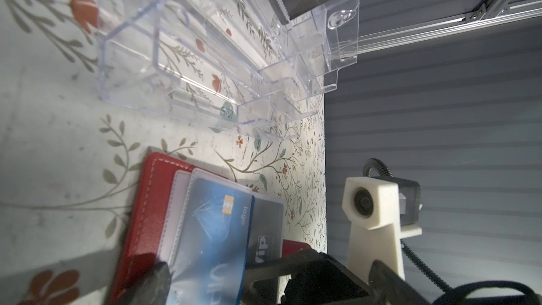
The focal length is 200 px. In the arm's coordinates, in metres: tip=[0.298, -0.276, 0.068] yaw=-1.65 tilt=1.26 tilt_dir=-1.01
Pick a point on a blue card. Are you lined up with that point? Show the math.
Blue card: pixel (211, 235)
Spot straight below the gripper: (204, 261)
Error right in the picture ≈ 0.004 m
Error up in the picture ≈ 0.011 m
Picture right, in the arm's axes = (cos(yaw), sin(yaw)) = (cos(-1.65), sin(-1.65)) = (-0.079, -0.997)
Picture up, in the arm's axes = (-sin(yaw), cos(yaw)) = (0.997, -0.079)
Move = error right · picture right + error up · picture up = 0.004 · (-0.079, -0.997) + 0.011 · (0.997, -0.079) = (0.011, -0.005) m
Goal = tip + move = (0.298, -0.276) + (0.011, -0.005) = (0.309, -0.281) m
Length of the move = √(0.011² + (-0.005)²) = 0.012 m
Lined up (within 0.02 m)? 0.012 < 0.02, so yes
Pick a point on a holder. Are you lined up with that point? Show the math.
Holder: pixel (144, 201)
Spot straight below the gripper: (204, 261)
Error right in the picture ≈ -0.031 m
Error up in the picture ≈ 0.031 m
Picture right, in the arm's axes = (cos(yaw), sin(yaw)) = (cos(-1.65), sin(-1.65)) = (-0.079, -0.997)
Picture up, in the arm's axes = (-sin(yaw), cos(yaw)) = (0.997, -0.079)
Move = error right · picture right + error up · picture up = -0.031 · (-0.079, -0.997) + 0.031 · (0.997, -0.079) = (0.033, 0.028) m
Goal = tip + move = (0.298, -0.276) + (0.033, 0.028) = (0.331, -0.248) m
Length of the move = √(0.033² + 0.028²) = 0.043 m
Lined up (within 0.02 m)? 0.043 ≥ 0.02, so no
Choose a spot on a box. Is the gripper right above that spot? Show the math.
Box: pixel (126, 67)
Spot straight below the gripper: (204, 261)
Error right in the picture ≈ -0.040 m
Error up in the picture ≈ 0.085 m
Picture right, in the arm's axes = (cos(yaw), sin(yaw)) = (cos(-1.65), sin(-1.65)) = (-0.079, -0.997)
Picture up, in the arm's axes = (-sin(yaw), cos(yaw)) = (0.997, -0.079)
Move = error right · picture right + error up · picture up = -0.040 · (-0.079, -0.997) + 0.085 · (0.997, -0.079) = (0.088, 0.033) m
Goal = tip + move = (0.298, -0.276) + (0.088, 0.033) = (0.386, -0.243) m
Length of the move = √(0.088² + 0.033²) = 0.094 m
Lined up (within 0.02 m)? 0.094 ≥ 0.02, so no
